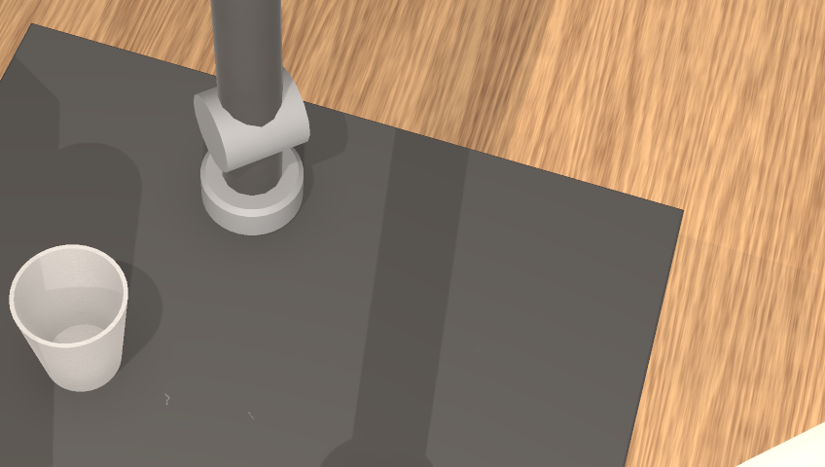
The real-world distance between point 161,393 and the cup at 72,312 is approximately 9 centimeters.
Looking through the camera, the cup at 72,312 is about 110 centimeters away.
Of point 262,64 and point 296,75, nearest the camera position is point 262,64.
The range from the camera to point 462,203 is 120 centimeters.
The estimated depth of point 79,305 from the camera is 110 centimeters.
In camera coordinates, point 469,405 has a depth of 111 centimeters.
